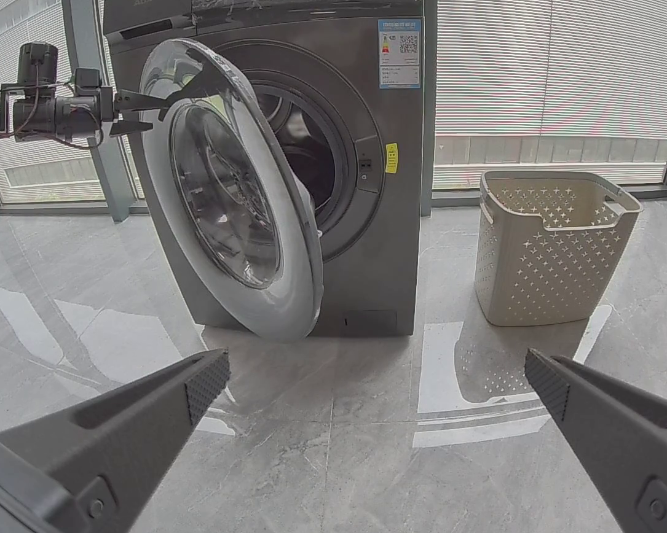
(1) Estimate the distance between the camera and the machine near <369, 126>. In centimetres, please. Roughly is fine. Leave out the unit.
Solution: 50
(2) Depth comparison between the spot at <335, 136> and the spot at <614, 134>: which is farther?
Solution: spot at <614, 134>
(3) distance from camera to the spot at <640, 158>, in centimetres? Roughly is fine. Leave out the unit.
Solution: 114
